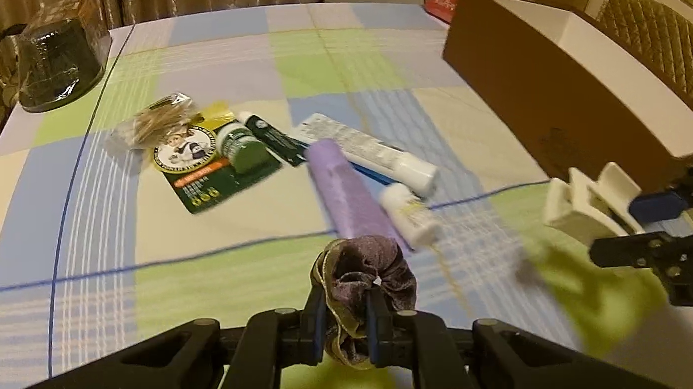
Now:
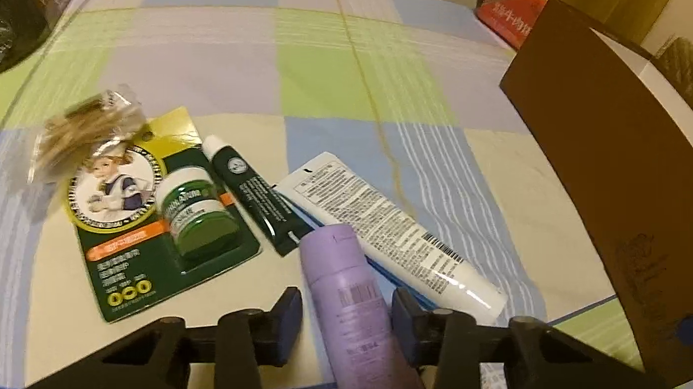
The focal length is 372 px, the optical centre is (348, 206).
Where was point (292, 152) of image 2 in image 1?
[294, 117]
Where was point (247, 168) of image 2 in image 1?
[267, 125]
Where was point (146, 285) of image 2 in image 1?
[215, 192]
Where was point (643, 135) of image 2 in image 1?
[536, 59]
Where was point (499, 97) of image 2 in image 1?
[442, 65]
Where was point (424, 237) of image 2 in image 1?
[379, 143]
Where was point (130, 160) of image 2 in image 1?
[192, 134]
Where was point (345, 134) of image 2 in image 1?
[327, 102]
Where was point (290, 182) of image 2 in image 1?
[295, 131]
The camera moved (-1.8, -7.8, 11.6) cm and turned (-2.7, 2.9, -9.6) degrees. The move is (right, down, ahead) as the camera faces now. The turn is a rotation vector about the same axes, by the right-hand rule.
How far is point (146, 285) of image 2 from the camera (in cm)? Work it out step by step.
Same point in image 1: (215, 192)
Lens distortion: too large to triangulate
Depth ≈ 15.0 cm
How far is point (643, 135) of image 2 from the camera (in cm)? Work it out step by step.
Same point in image 1: (536, 59)
Lens distortion: too large to triangulate
Depth ≈ 19.9 cm
